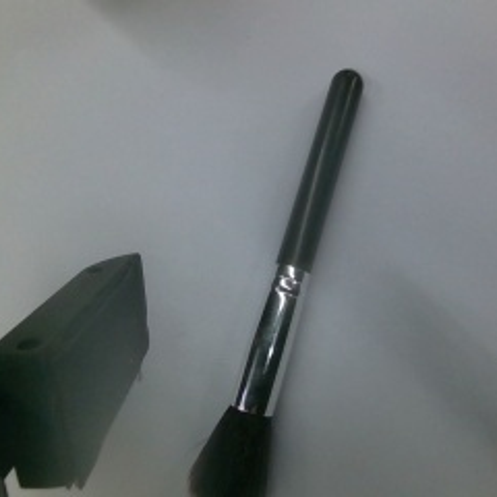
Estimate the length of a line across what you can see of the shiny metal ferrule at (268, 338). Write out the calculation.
True size ≈ 1.1 cm
Opposite edges: (256, 335), (290, 345)
Size in pixels = √((290 − 256)² + (345 − 335)²) = 35 px
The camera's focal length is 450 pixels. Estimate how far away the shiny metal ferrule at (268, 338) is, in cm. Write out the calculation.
Distance from the camera = focal length × true size ÷ size in pixels = 450 × 1.1 ÷ 35 = 14.1 cm
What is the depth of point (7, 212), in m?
0.17
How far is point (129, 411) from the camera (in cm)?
15.1
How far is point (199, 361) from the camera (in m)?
0.15
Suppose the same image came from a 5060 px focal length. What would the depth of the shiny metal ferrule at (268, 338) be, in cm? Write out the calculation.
Distance from the camera = focal length × true size ÷ size in pixels = 5060 × 1.1 ÷ 35 = 159.0 cm
